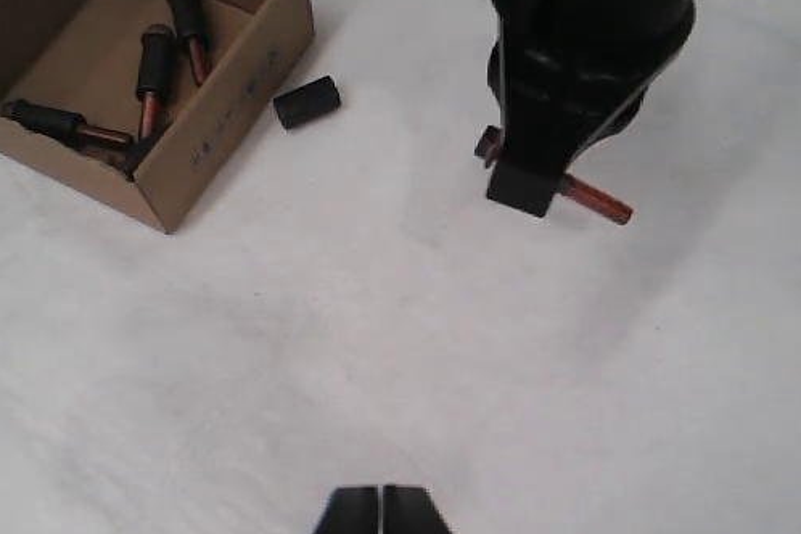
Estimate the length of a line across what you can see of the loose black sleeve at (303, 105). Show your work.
Physical span ≈ 3.5 cm
Opposite edges: (277, 117), (338, 90)
Span in pixels = sqrt((338 - 277)^2 + (117 - 90)^2) = 67 px
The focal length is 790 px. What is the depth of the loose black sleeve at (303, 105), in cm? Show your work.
Distance = focal length * physical span / span in pixels = 790 * 3.5 / 67 = 41.3 cm
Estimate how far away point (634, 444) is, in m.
0.351
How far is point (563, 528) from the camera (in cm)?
34.0
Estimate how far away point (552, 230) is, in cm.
39.5
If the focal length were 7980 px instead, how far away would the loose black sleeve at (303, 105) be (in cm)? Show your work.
Distance = focal length * physical span / span in pixels = 7980 * 3.5 / 67 = 416.9 cm
